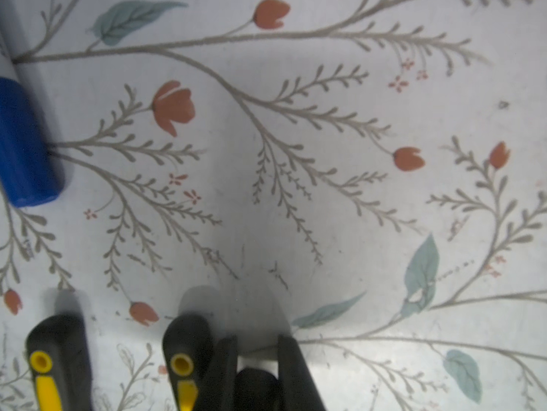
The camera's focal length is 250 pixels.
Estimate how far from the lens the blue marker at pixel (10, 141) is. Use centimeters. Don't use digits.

seven centimetres

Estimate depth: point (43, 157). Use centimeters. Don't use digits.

eight centimetres

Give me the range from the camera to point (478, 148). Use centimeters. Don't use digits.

eight centimetres

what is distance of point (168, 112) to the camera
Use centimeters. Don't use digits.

eight centimetres

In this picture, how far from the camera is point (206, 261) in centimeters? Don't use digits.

nine centimetres

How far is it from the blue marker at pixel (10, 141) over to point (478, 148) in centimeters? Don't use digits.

fifteen centimetres

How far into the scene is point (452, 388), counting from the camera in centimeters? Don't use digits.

ten centimetres

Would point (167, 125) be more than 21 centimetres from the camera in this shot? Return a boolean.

false

